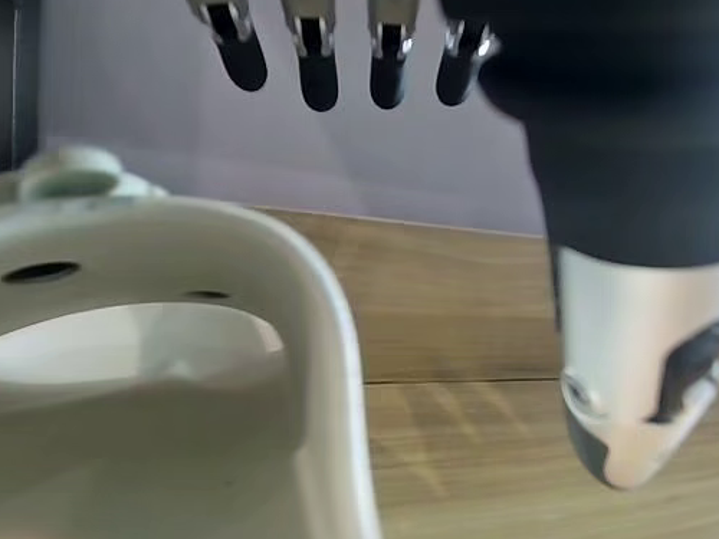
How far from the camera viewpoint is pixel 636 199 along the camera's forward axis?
66mm

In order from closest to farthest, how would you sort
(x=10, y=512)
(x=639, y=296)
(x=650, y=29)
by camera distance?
(x=650, y=29)
(x=639, y=296)
(x=10, y=512)

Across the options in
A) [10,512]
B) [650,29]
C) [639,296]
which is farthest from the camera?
[10,512]

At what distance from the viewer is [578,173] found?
6.8 cm

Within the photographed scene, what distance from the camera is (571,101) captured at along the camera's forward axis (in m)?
0.062

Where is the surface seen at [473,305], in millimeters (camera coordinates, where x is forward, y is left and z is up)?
(389, -100, -32)

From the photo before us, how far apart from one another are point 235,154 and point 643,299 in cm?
42.2

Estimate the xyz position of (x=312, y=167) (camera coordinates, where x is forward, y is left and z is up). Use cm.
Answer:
(46.1, 4.8, 10.5)

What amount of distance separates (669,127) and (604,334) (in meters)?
0.040

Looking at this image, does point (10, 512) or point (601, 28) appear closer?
point (601, 28)

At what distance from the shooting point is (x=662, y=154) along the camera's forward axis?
6.1 centimetres

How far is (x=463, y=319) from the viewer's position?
0.390 meters

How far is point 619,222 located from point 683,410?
0.156ft

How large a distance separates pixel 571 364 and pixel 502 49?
0.063m

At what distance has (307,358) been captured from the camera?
0.154 m

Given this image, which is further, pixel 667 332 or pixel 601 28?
pixel 667 332

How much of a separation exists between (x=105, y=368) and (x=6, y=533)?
62mm

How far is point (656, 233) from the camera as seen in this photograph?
68mm

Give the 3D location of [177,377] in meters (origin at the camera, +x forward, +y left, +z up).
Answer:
(0.175, 0.071, -0.042)

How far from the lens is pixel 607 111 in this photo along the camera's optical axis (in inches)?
2.37

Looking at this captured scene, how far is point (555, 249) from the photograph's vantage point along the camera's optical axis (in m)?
0.081
